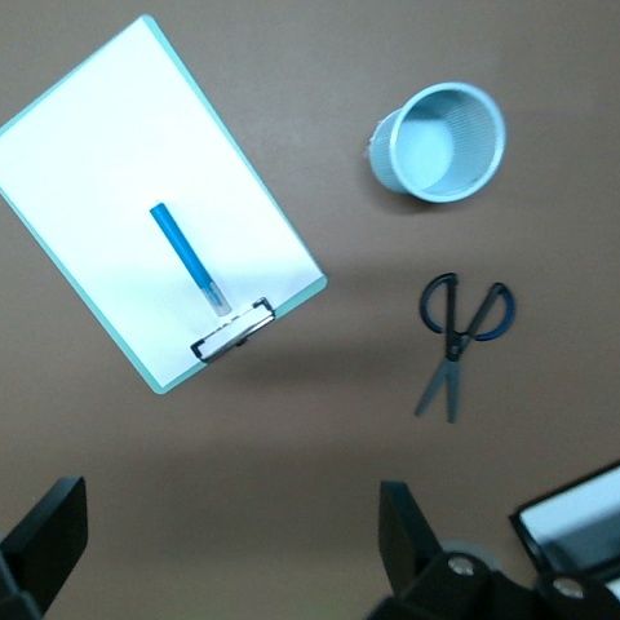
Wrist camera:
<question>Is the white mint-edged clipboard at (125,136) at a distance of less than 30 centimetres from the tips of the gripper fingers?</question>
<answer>no</answer>
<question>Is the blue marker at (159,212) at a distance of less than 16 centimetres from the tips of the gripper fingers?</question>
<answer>no</answer>
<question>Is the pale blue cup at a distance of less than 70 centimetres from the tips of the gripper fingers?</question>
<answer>yes</answer>
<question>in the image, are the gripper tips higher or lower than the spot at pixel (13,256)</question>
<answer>lower</answer>
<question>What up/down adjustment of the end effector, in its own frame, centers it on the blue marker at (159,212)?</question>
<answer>up 11.9 centimetres</answer>
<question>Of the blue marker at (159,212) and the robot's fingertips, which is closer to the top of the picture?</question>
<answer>the blue marker at (159,212)</answer>
